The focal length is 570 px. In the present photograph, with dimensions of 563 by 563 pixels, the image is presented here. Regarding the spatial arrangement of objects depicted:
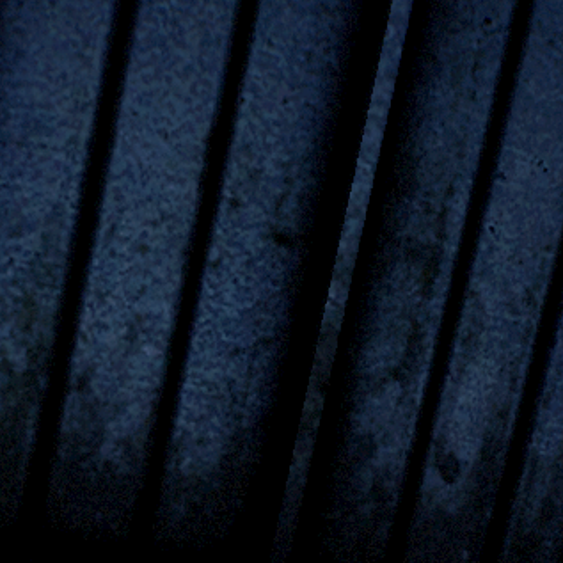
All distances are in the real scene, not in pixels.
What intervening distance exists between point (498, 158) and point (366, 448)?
1.23 metres

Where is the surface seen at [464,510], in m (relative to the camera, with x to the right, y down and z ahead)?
(0.75, 0.94, 2.19)

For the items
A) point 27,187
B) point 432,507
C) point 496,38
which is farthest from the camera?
point 496,38

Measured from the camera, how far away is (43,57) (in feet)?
6.80

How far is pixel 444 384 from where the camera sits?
2.22 metres

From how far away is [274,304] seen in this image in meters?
2.13

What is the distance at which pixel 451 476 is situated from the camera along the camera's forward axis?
7.21 feet

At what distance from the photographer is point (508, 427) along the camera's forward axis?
2256mm

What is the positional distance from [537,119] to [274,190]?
1.08 m

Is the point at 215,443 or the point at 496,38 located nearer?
the point at 215,443

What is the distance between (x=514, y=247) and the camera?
91.1 inches

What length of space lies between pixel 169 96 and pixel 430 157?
98 cm

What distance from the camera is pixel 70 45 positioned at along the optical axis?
2091mm

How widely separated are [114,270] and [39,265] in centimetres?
25

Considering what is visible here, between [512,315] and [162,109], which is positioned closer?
[162,109]

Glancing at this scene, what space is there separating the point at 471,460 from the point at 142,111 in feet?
5.93

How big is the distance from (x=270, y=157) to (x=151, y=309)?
699 millimetres

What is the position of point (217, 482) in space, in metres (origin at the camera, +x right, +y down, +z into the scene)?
(-0.24, 0.76, 2.04)

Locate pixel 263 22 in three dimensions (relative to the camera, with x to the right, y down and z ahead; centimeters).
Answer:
(-6, -88, 221)

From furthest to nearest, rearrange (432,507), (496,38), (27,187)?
(496,38) > (432,507) > (27,187)

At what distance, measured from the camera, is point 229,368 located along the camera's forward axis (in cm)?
208

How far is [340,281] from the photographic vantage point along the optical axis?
2061mm
